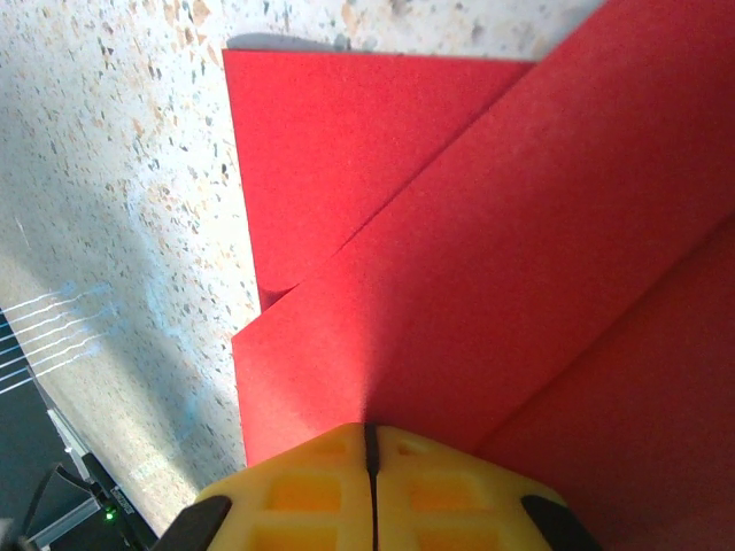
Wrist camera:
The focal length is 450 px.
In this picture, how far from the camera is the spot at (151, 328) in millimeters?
About 169 millimeters.
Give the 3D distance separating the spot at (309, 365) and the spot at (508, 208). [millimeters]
Approximately 56 millimeters.
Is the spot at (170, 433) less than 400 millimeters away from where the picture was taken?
Yes.
